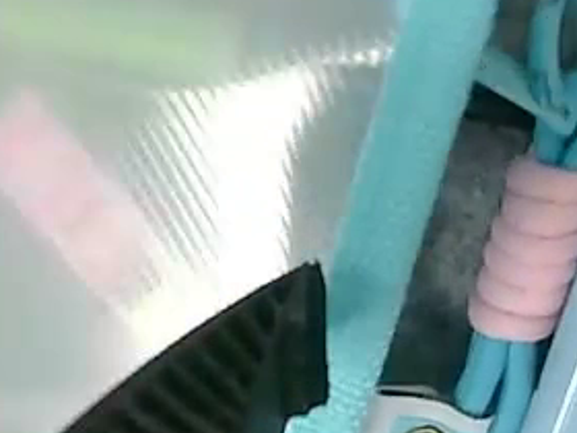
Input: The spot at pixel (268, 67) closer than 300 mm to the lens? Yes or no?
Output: Yes
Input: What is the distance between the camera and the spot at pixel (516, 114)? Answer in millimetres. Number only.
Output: 145
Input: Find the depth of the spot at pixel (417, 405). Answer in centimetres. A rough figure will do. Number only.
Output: 16
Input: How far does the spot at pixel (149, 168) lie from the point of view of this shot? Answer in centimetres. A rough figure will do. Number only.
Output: 17
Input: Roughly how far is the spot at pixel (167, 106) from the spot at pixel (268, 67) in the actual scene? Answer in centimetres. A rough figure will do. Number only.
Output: 2
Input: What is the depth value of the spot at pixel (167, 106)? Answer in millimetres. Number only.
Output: 165
